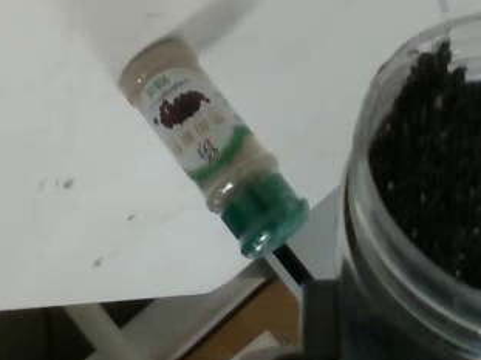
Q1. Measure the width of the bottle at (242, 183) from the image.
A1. 3.3 centimetres.

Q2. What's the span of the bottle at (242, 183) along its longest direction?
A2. 10.4 centimetres.

